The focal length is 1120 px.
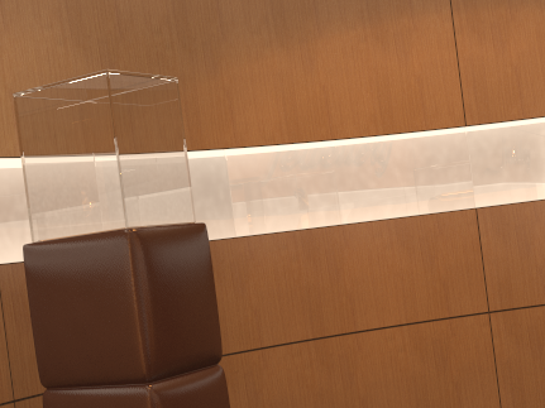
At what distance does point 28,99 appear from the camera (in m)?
3.66

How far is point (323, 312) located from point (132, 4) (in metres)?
1.66

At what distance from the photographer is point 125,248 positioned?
3447 mm

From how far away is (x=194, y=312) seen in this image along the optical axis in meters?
3.66

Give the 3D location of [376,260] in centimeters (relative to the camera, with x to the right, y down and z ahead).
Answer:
(49, 27, 543)

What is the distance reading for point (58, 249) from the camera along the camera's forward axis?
3.57 m

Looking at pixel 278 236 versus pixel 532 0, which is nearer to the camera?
pixel 278 236

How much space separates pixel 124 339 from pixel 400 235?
232 centimetres

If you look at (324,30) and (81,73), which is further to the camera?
(324,30)

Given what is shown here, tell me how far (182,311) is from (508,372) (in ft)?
8.24

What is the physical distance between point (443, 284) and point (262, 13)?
1571mm

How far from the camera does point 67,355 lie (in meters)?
3.56

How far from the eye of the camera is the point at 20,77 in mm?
4343

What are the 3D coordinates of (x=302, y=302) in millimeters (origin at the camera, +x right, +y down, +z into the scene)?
(140, 459, 5232)

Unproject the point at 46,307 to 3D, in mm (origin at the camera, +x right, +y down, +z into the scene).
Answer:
(-737, 337, 3596)

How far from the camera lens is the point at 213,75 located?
16.7ft

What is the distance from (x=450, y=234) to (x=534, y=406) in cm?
95

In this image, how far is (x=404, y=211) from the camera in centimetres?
551

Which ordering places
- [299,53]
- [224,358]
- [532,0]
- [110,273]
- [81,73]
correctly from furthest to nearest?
[532,0], [299,53], [224,358], [81,73], [110,273]

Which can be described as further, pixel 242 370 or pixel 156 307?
pixel 242 370

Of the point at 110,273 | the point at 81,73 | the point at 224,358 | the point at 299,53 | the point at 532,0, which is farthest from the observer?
the point at 532,0

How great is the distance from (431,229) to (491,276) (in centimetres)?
38

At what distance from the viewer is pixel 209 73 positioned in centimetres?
508
